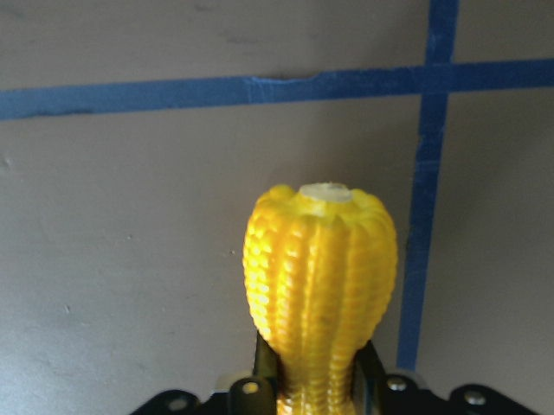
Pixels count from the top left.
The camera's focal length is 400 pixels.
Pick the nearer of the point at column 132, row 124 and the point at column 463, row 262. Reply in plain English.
The point at column 132, row 124.
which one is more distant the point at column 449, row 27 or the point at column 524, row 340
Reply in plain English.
Probably the point at column 524, row 340.
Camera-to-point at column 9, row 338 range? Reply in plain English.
About 18cm from the camera.
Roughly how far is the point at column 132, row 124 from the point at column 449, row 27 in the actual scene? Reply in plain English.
It comes to 11cm.
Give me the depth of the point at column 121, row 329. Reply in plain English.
I'd say 18cm.
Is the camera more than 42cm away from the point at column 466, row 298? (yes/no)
No
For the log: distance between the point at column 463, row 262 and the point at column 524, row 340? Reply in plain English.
6cm
